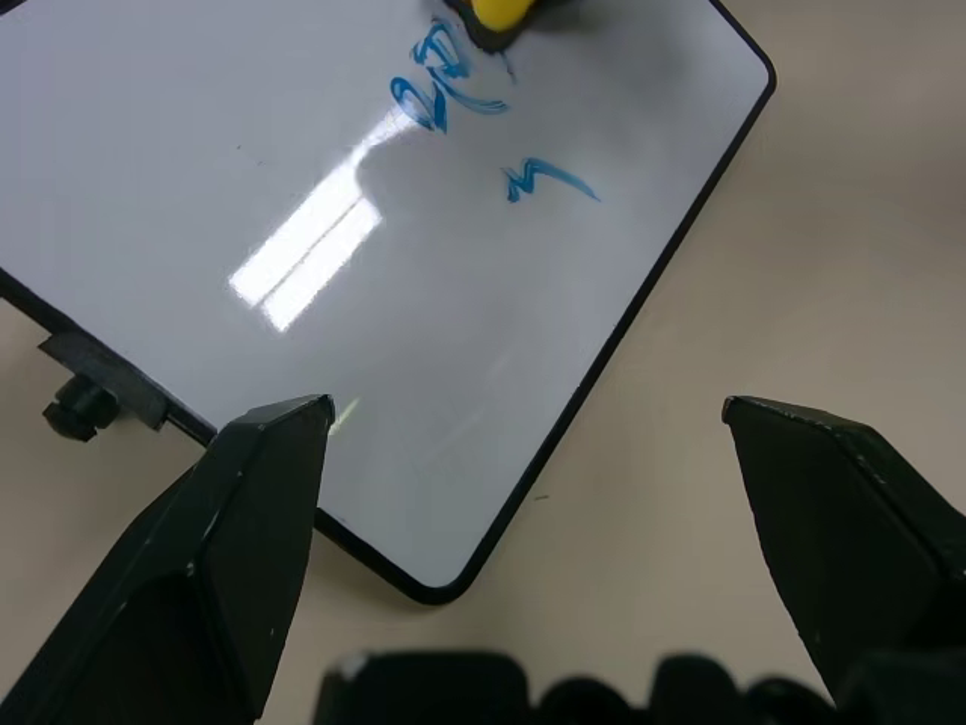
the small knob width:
1.4 cm
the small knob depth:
13.9 cm
